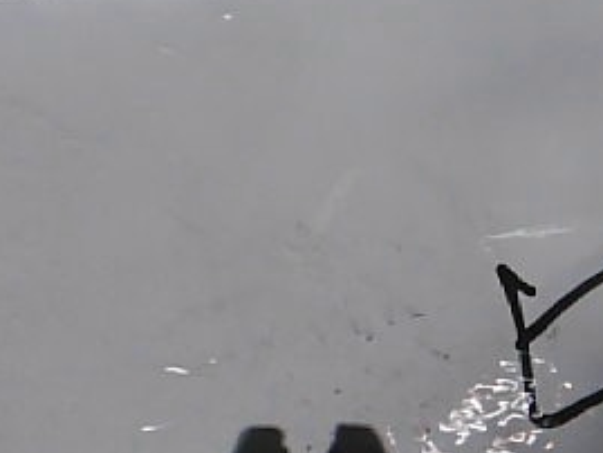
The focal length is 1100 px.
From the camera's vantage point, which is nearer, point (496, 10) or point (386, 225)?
point (386, 225)

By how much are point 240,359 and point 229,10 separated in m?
0.10

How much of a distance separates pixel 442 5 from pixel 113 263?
14.5 cm

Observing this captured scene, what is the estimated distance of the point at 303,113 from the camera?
0.33 meters

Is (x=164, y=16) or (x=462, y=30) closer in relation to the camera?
(x=164, y=16)

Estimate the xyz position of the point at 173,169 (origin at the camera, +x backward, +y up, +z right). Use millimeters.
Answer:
(-301, 16, -35)

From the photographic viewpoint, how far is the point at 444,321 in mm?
333

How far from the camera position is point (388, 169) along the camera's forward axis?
0.34m

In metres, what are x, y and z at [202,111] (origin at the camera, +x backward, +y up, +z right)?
(-0.309, 0.032, -0.028)

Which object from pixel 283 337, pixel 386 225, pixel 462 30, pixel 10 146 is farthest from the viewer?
pixel 462 30

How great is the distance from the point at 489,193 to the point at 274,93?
0.262 feet

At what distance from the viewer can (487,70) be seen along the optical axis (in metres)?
0.36

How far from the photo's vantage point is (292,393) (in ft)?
0.99

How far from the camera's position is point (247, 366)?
11.77 inches

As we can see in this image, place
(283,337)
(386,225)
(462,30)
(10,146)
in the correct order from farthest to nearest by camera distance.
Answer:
1. (462,30)
2. (386,225)
3. (283,337)
4. (10,146)

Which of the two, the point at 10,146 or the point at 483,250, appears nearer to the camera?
the point at 10,146

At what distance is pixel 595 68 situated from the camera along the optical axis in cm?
38.7

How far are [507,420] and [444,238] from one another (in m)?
0.06

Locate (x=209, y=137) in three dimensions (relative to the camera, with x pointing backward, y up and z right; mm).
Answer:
(-308, 25, -26)

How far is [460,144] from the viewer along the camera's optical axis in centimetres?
35.1

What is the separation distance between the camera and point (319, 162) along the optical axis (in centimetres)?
32.4

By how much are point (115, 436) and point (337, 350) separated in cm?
6.9

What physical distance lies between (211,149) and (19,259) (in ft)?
0.21
